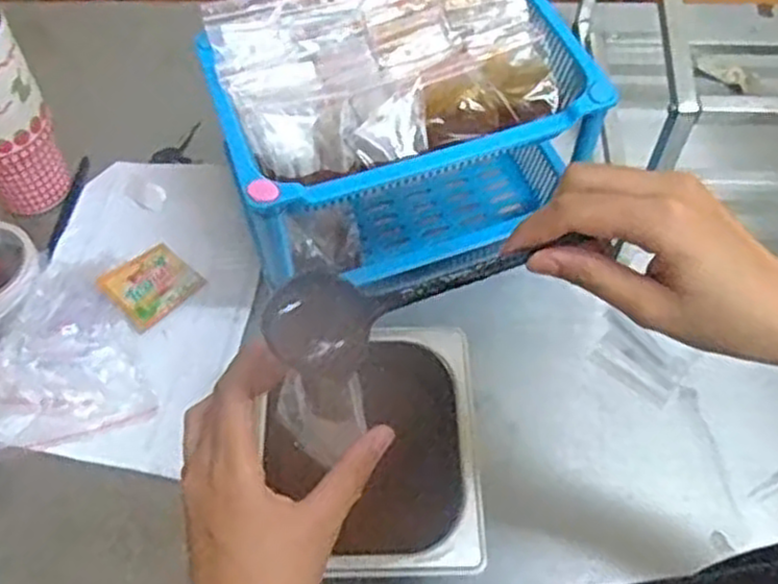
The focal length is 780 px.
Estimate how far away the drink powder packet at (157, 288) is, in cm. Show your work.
Edges: (116, 308), (180, 257)
Actual span ~ 7.8 cm
Span in pixels = sqrt((180 - 116)**2 + (308 - 257)**2) = 82 px
Depth = focal length * actual span / span in pixels = 780 * 7.8 / 82 = 74.2 cm
